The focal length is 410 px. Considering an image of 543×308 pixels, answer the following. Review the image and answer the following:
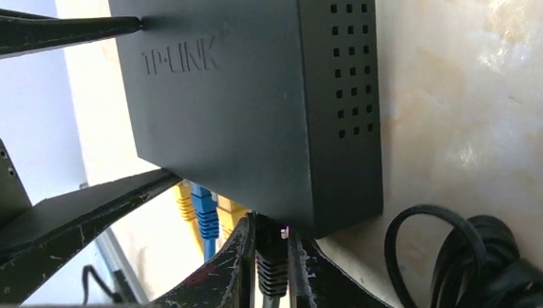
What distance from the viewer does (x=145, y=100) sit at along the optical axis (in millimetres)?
198

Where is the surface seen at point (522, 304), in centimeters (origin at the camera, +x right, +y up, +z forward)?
(4.8, -2.8, 7.4)

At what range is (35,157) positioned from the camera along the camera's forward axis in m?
0.631

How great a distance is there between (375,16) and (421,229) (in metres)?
0.056

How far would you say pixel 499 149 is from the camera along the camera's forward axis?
0.277 feet

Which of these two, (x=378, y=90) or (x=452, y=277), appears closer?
(x=452, y=277)

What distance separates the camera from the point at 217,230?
0.197 meters

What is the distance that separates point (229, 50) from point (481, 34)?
6.8cm

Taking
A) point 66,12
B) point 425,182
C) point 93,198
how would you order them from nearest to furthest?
point 425,182, point 93,198, point 66,12

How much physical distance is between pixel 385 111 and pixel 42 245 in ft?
0.440

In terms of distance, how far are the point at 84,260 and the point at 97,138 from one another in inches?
13.76

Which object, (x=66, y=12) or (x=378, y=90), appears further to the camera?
(x=66, y=12)

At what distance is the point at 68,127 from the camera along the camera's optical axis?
63.9 cm

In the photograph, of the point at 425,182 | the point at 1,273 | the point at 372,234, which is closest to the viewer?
the point at 425,182

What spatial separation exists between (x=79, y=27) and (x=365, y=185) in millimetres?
124

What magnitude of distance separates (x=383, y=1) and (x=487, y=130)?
41 millimetres

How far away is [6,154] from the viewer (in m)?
0.198

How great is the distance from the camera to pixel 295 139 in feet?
0.337

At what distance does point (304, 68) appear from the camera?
95mm

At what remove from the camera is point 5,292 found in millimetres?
145

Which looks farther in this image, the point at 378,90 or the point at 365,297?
the point at 378,90

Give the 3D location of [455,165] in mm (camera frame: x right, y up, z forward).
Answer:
(43, -3, 94)

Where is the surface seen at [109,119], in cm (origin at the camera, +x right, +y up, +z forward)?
(-15.3, 3.3, 39.6)
